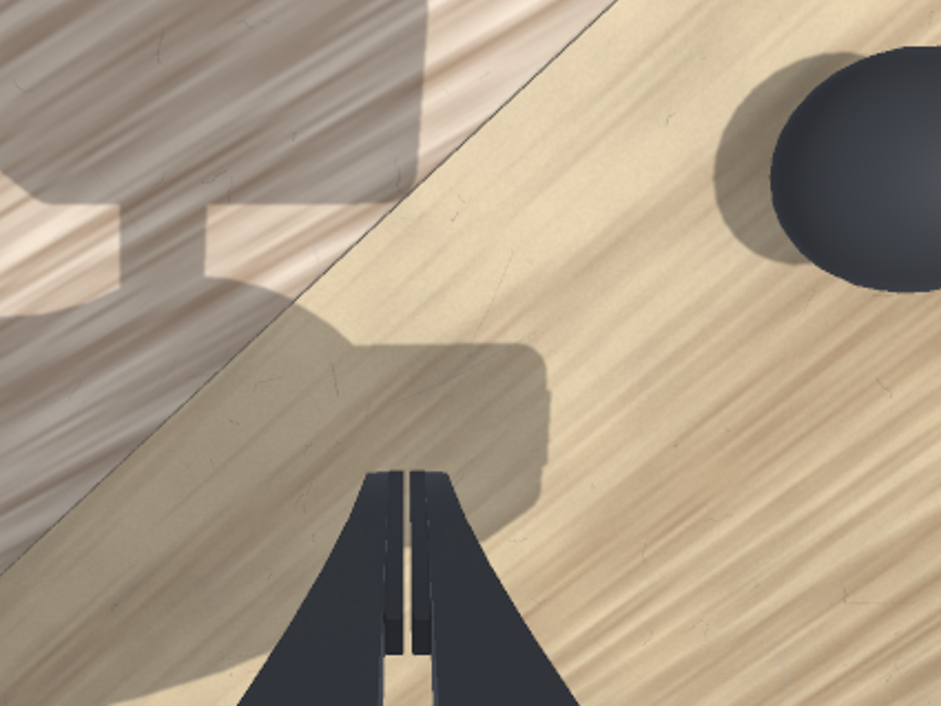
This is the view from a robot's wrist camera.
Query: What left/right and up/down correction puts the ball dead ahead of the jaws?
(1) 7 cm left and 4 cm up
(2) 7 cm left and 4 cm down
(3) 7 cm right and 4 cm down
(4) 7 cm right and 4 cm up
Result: (4) 7 cm right and 4 cm up
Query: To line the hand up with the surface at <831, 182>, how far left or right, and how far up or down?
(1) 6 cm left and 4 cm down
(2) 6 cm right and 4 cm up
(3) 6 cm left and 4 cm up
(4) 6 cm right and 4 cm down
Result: (2) 6 cm right and 4 cm up
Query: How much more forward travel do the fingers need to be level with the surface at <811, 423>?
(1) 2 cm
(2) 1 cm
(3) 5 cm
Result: (3) 5 cm
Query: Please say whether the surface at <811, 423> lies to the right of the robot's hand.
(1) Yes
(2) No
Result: (1) Yes
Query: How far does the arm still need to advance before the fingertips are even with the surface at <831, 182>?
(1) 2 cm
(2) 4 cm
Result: (1) 2 cm
